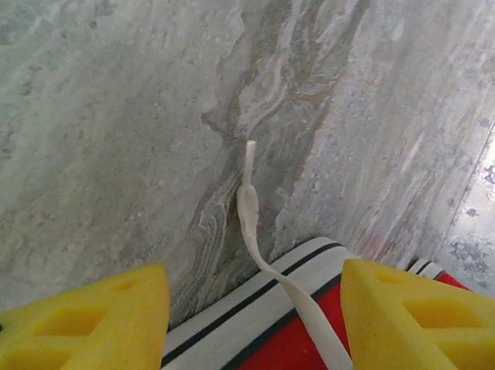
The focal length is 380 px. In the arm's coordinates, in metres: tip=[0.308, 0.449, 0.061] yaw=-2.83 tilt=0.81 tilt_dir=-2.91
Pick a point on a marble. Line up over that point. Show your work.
Marble: at (123, 39)
Going straight down, the gripper lands at: (165, 213)
Offset right in the image ≈ -0.005 m
Offset up in the image ≈ 0.054 m
Image right, in the arm's axes = (cos(yaw), sin(yaw)) = (cos(-2.83), sin(-2.83)) = (-0.952, -0.307)
Image up, in the arm's axes = (-sin(yaw), cos(yaw)) = (0.307, -0.952)
Move = offset right * image right + offset up * image up = -0.005 * (-0.952, -0.307) + 0.054 * (0.307, -0.952) = (0.021, -0.050) m
Target = tip + move = (0.308, 0.449) + (0.021, -0.050) = (0.329, 0.399) m
Length of the move = sqrt(0.021^2 + (-0.050)^2) = 0.054 m
Lined up before moving (within 0.02 m)? 0.054 >= 0.02, so no
